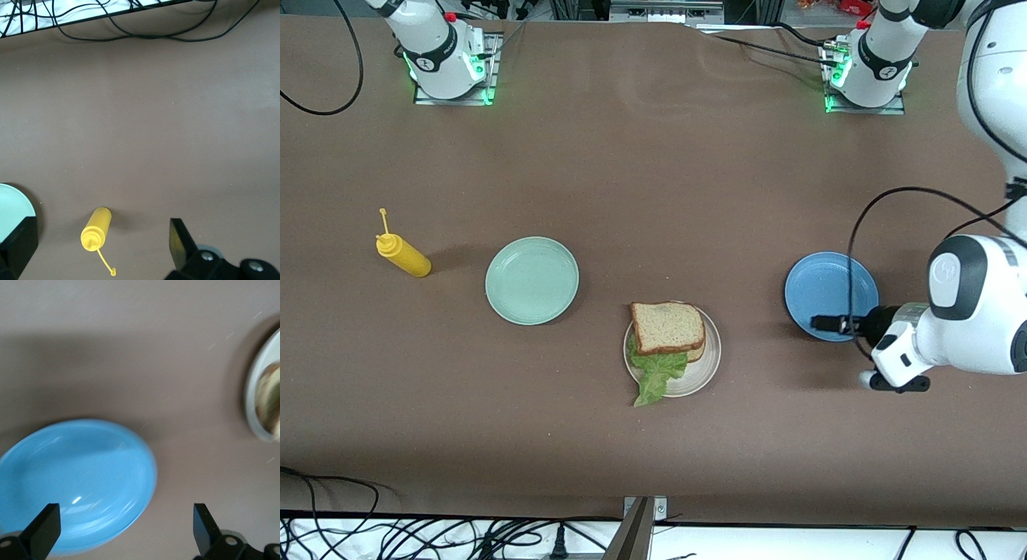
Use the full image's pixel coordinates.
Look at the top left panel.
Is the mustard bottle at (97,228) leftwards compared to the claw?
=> yes
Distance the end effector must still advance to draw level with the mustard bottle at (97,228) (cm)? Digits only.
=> 25.8
